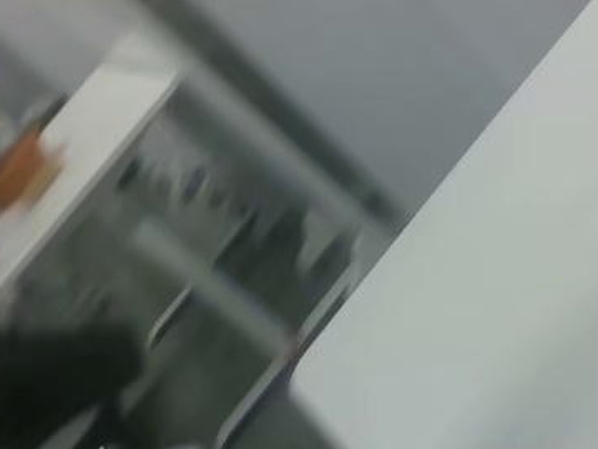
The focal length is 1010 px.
Input: Am I right that the point at (248, 266) is closer to the camera than the point at (502, 142), or not?
1: Yes
2: No
Output: 2
Input: what is distance of the point at (150, 223) to the camera
1: 262 cm
2: 632 cm
3: 407 cm
4: 169 cm
Output: 1
Input: Compute the norm of the vector from the point at (233, 90) to the point at (364, 115).
1: 31 cm
2: 46 cm
Output: 1
Input: From where the camera is, is the point at (14, 2) the more distant one compared to the point at (366, 102)?
1: Yes
2: No
Output: 1
Input: Next, the distance between the point at (366, 102) and the point at (248, 266).
1: 321 cm
2: 525 cm
3: 196 cm
4: 120 cm
Output: 4
Input: How far away does the point at (364, 115) sit from the point where this was shot?
1: 52 cm
2: 223 cm
3: 25 cm
4: 108 cm
Output: 2
Input: What is the Euclidean distance between the point at (502, 142) and the point at (14, 2)?
1: 684 cm
2: 200 cm
3: 370 cm
4: 1265 cm
Output: 2
Input: In this picture, how far from the camera is the point at (233, 90)?
1: 230 cm
2: 108 cm
Output: 1
